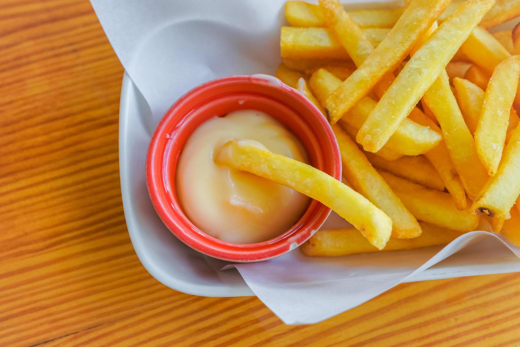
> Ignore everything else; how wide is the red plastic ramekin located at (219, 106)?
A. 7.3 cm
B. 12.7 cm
A
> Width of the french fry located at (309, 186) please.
0.9 cm
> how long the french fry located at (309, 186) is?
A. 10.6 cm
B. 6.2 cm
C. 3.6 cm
B
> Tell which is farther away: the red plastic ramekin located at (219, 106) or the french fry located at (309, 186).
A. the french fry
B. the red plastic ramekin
B
